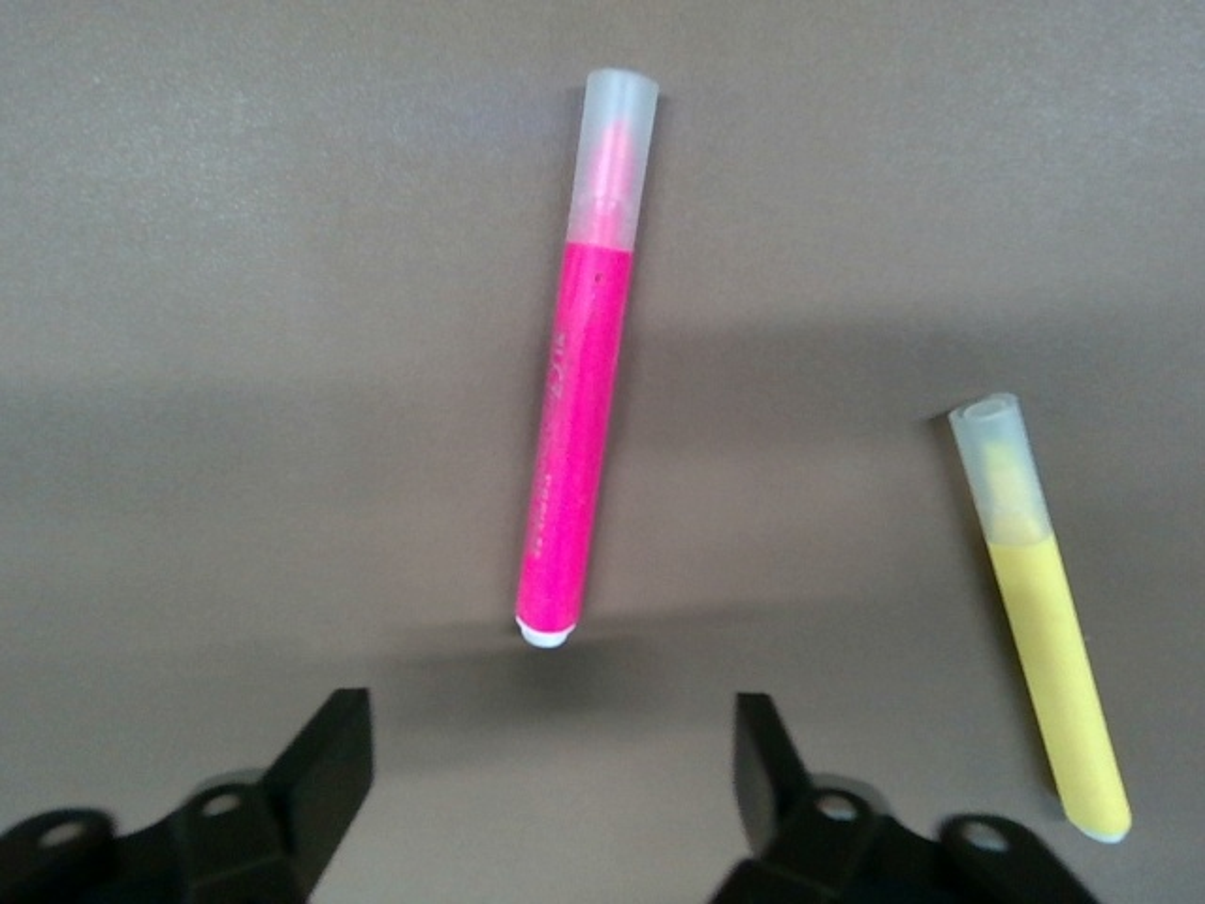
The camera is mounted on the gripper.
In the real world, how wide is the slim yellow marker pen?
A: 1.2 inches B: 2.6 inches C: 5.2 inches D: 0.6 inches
D
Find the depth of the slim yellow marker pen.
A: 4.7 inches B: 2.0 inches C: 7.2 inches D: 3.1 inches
C
